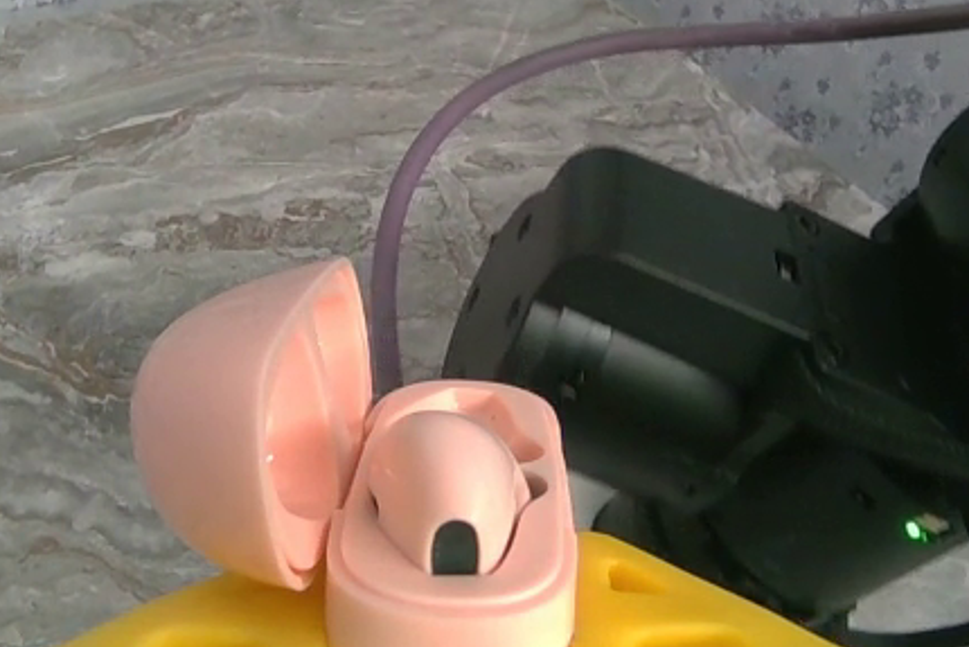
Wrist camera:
### Which is horizontally closer to the image's right edge, the lid seen at [253, 391] or the earbud seen at [449, 485]?
a) the earbud
b) the lid
a)

### To shift the view from the lid seen at [253, 391] toward the earbud seen at [449, 485], should the camera pan left or right?
a) left
b) right
b)

